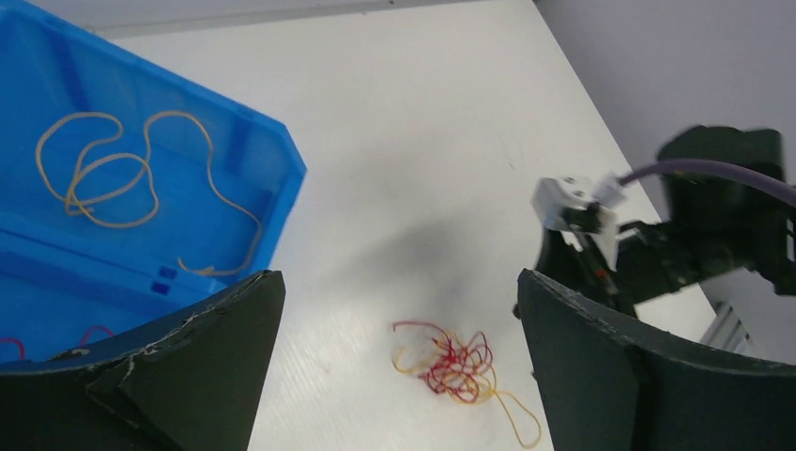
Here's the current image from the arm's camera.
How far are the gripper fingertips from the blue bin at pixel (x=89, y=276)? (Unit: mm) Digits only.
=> 211
